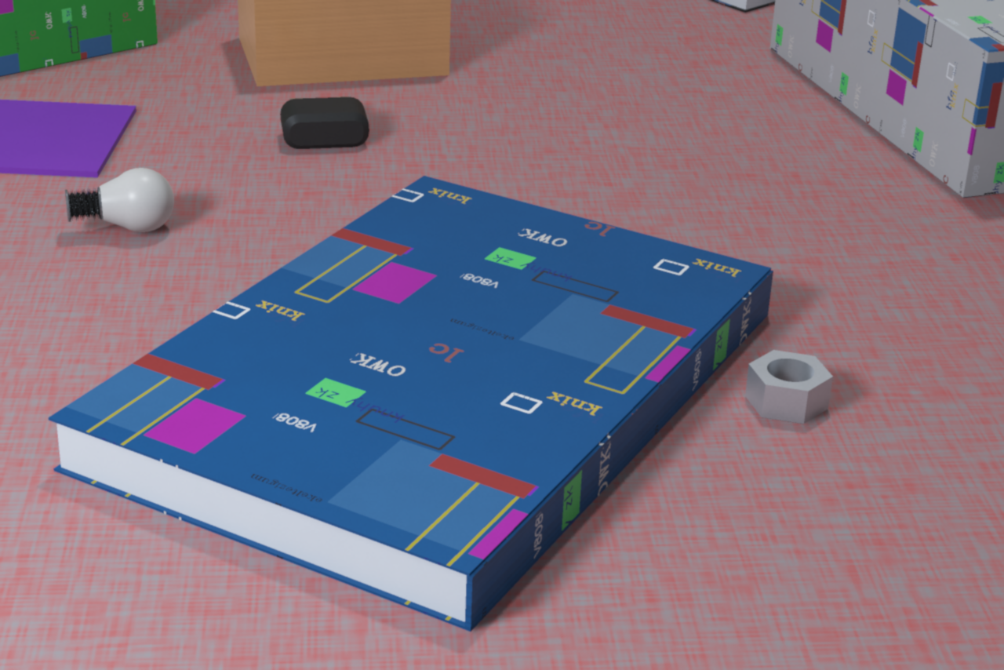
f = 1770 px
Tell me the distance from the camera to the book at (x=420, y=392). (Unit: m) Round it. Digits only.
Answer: 0.59
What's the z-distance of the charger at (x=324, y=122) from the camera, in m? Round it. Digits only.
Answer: 0.81
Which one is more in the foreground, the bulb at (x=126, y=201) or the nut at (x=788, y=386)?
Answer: nut
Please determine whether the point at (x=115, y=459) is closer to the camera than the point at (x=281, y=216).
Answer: Yes.
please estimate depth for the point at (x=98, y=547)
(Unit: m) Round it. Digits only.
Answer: 0.54
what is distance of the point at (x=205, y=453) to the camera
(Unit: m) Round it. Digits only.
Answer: 0.55
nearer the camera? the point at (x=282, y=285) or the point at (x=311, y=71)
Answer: point at (x=282, y=285)
